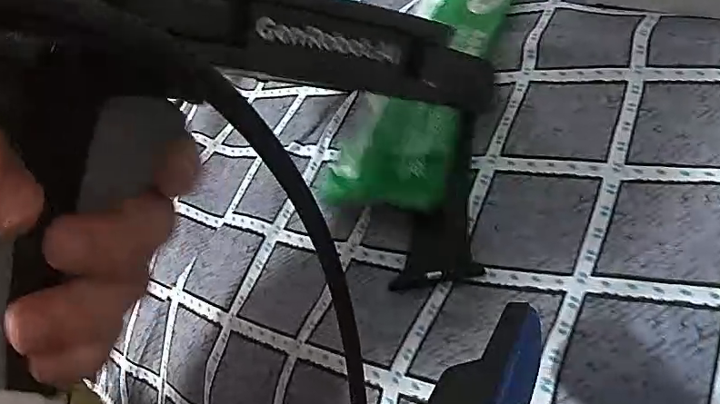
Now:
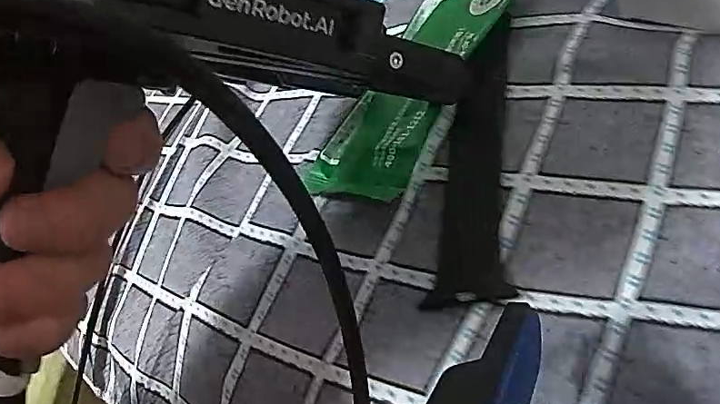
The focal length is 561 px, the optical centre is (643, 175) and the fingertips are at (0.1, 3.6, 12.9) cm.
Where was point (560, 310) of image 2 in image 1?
[519, 285]
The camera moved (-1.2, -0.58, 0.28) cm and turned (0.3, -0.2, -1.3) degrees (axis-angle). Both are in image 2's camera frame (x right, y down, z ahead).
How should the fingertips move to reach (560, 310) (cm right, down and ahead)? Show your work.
Same point in image 1: (519, 285)
Lens distortion: small
With the camera's turn undone = (519, 285) rotated by (-0.3, 0.2, 1.3) degrees = (518, 285)
Disparity in x = 518 - 560 = -42 px
Pixels from centre = 518 - 643 = -125 px
Depth = (focal length * move right - pixels from centre * move ahead) / disparity = (561 * (-1.2) - (-125) * 0.28) / (-42) = (-673.2 - (-35)) / (-42) = -638.2 / (-42) = 15.2 cm
Right of the camera = (x - centre x) * depth / focal length = (560 - 643) * 15.2 / 561 = -2.2 cm
Down from the camera = (y - centre y) * depth / focal length = (310 - 175) * 15.2 / 561 = 3.7 cm
From the fingertips = (right, down, depth) - fingertips = (-2.2, 3.7, 15.2) - (0.1, 3.6, 12.9) = (-2.3, 0.1, 2.3) cm
Is that point where the fingertips would close? no
